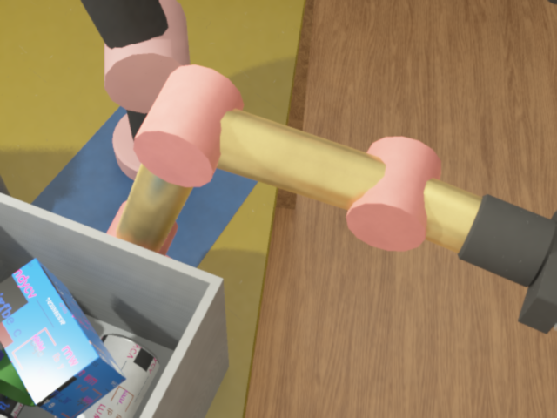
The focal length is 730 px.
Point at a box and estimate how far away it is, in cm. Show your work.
Location: (53, 343)
Opposite edges: (7, 279), (90, 406)
Apparent size = √((90 - 7)² + (406 - 279)²) = 152 px
Actual size ≈ 15.1 cm
Depth = focal length × actual size / apparent size = 730 × 15.1 / 152 = 72.5 cm
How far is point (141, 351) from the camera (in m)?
0.803
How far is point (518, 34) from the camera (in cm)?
252.0
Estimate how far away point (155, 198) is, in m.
0.670
